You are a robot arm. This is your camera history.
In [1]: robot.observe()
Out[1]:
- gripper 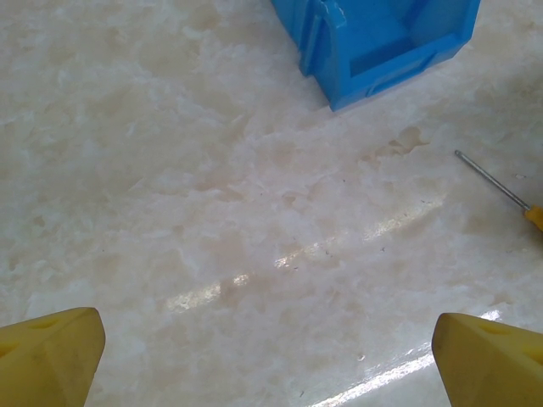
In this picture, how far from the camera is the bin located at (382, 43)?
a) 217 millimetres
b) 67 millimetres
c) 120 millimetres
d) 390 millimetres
d)
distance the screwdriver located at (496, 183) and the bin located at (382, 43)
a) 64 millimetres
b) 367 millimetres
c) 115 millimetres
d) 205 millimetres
d)
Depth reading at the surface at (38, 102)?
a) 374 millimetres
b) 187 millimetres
a)
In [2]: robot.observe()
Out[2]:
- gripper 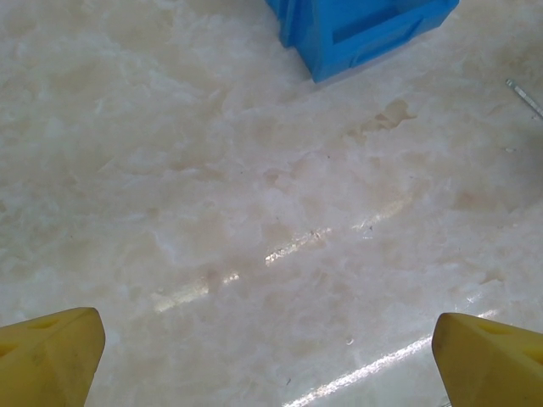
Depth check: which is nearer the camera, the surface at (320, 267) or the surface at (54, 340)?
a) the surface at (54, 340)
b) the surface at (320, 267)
a)
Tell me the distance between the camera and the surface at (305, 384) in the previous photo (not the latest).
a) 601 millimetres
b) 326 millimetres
b)
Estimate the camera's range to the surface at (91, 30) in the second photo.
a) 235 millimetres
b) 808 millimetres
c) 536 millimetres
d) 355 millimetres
d)
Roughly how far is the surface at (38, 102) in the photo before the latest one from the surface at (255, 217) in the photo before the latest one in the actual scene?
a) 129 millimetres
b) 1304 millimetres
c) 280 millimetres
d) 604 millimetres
c)
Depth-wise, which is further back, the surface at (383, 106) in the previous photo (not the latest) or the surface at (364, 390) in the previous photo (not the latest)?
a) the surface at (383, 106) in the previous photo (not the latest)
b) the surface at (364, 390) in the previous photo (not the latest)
a)
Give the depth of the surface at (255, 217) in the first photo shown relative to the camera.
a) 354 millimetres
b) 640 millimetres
a)
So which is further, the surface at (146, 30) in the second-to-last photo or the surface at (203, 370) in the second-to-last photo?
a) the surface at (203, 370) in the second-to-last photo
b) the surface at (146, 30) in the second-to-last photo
b)
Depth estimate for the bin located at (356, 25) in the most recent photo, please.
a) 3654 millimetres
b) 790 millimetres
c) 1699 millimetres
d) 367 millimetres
d)
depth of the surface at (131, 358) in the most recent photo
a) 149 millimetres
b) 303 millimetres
b)
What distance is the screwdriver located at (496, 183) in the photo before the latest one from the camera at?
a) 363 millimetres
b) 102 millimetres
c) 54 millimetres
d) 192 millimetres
a)
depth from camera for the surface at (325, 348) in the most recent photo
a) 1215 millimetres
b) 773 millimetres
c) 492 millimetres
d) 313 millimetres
d)
